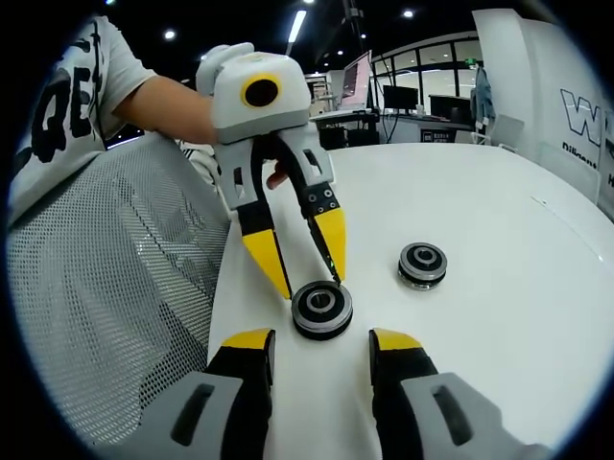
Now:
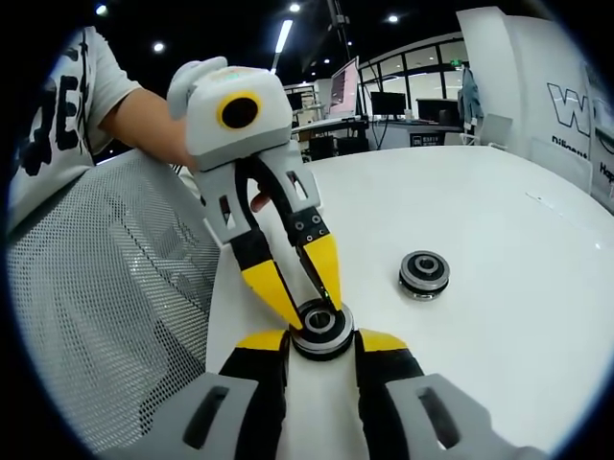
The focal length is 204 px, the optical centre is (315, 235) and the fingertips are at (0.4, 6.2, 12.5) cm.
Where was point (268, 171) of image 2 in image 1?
[286, 147]
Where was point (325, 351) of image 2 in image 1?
[324, 330]
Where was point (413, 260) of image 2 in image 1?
[413, 251]
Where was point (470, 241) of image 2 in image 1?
[470, 237]
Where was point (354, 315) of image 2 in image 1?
[352, 298]
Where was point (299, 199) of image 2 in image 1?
[314, 175]
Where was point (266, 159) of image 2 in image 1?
[284, 137]
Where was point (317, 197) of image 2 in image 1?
[330, 174]
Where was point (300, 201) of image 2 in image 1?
[315, 177]
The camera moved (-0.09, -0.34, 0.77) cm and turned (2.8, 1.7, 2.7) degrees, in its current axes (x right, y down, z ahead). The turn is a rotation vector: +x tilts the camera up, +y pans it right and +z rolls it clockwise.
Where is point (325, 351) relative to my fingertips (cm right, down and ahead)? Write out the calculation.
In image 1: (324, 330)
Lens distortion: too large to triangulate
Depth ~ 10.6 cm
Right of the camera ~ 0.6 cm
Down from the camera ~ 6.8 cm
Offset = (right, down, depth) - fingertips = (0.6, 6.8, 10.6) - (0.4, 6.2, 12.5) = (0.2, 0.6, -1.9) cm
Between the fingers? yes
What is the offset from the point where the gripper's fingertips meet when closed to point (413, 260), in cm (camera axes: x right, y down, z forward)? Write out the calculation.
In image 1: (413, 251)
Lens distortion: small
With the camera's turn undone = (413, 251) rotated by (-2.8, -1.7, -2.7) degrees = (407, 256)
Disparity in x = 407 - 413 = -6 px, too small to triangulate
Depth ~ 15.2 cm
Right of the camera ~ 8.1 cm
Down from the camera ~ 2.0 cm
Offset = (right, down, depth) - fingertips = (8.1, 2.0, 15.2) - (0.4, 6.2, 12.5) = (7.7, -4.2, 2.7) cm
Between the fingers? no
